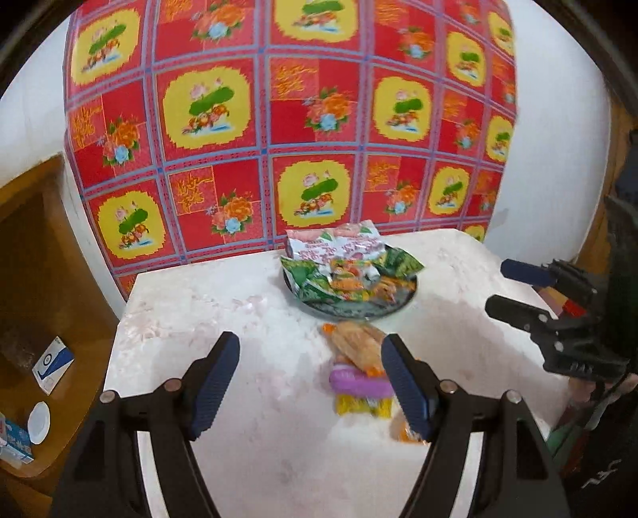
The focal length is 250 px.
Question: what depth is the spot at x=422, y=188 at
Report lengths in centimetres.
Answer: 40.6

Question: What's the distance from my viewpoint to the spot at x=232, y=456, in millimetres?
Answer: 146

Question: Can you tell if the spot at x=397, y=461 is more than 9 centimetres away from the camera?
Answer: yes

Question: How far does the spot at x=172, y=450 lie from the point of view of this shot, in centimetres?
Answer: 4.4

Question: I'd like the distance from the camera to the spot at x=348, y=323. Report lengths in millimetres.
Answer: 233

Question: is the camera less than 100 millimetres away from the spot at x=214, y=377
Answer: yes

